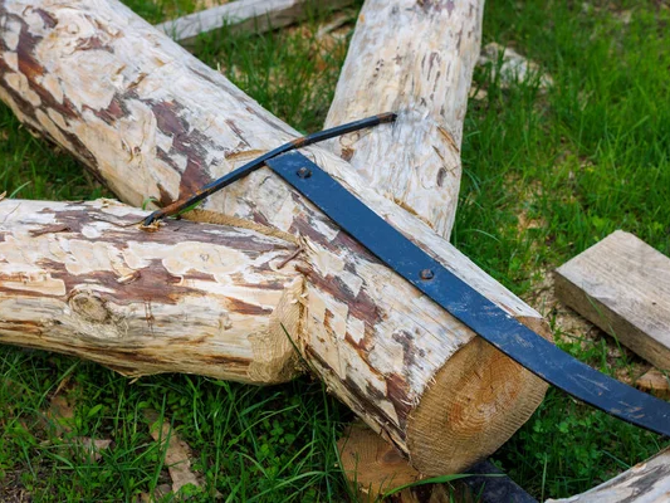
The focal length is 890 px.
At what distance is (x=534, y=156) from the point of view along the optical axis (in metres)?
3.67

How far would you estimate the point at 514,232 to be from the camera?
332 centimetres

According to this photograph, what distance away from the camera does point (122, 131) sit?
2740 mm

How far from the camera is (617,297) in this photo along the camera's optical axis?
2.94 meters

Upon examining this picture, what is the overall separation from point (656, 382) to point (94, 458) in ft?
5.67

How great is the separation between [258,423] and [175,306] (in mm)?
606

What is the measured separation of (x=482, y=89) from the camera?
406 centimetres

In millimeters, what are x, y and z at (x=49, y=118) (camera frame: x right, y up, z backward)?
(-963, 447, -2982)

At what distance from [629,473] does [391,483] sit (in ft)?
1.98

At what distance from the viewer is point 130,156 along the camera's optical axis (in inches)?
108

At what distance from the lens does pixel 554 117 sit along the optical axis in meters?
3.86

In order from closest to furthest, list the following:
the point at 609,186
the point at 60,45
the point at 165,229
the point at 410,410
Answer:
the point at 410,410
the point at 165,229
the point at 60,45
the point at 609,186

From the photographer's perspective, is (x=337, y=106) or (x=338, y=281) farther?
(x=337, y=106)

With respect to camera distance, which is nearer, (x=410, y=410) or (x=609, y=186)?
(x=410, y=410)

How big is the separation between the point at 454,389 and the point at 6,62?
6.44 feet

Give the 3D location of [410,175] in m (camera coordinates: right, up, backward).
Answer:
(0.22, 0.22, -2.61)

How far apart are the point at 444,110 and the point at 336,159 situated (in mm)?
535

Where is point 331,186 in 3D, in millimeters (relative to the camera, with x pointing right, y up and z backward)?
(-10, 173, -2369)

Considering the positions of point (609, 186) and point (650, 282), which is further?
point (609, 186)

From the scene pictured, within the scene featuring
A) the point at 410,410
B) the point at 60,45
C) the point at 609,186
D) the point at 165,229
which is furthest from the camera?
the point at 609,186

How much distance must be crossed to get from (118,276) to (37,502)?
27.2 inches

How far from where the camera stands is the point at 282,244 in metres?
2.30

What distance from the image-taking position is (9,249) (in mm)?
2323
